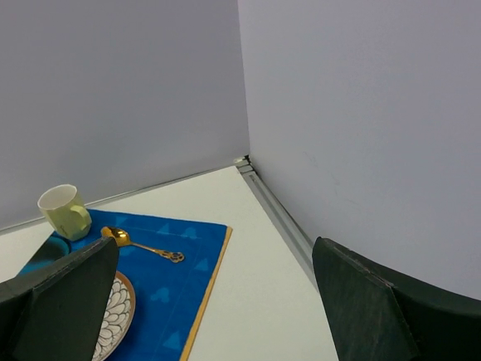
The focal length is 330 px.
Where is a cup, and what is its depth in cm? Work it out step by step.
Position in the image: (61, 205)
Endpoints: (52, 187), (77, 239)
Size in the image = sqrt((77 - 52)**2 + (239 - 187)**2) = 58 px
Physical size ~ 12.5 cm
Depth = focal length * physical size / size in the image = 330 * 12.5 / 58 = 71.1 cm
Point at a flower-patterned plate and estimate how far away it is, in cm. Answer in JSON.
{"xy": [120, 303], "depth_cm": 57.9}
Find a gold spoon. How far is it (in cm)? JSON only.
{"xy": [124, 242], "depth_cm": 70.4}
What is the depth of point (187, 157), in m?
0.863
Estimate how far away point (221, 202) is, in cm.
76.7
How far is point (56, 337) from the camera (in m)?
0.095
